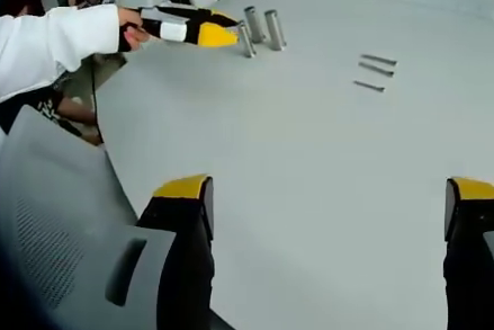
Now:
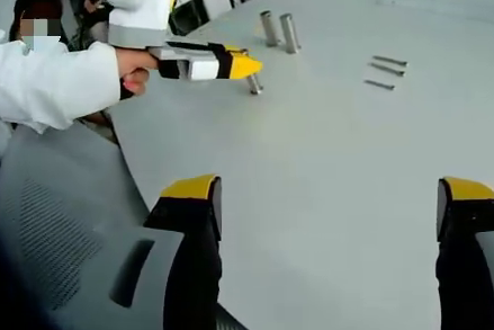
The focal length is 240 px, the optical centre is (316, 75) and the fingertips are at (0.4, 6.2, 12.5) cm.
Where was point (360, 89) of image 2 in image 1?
[349, 88]
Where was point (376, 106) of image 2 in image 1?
[366, 106]
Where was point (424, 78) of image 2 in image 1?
[414, 76]
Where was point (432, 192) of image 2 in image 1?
[436, 192]
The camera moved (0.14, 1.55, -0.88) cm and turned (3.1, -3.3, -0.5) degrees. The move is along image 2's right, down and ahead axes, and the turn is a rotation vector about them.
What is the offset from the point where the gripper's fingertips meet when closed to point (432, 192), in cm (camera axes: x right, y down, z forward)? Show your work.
Same point in image 1: (436, 192)
Lens distortion: too large to triangulate
Depth ≈ 16.5 cm
Right of the camera ≈ 9.6 cm
Down from the camera ≈ 9.6 cm
Offset = (right, down, depth) − fingertips = (9.6, 9.6, 16.5) − (0.4, 6.2, 12.5) = (9.2, 3.4, 4.0) cm
Between the fingers? no
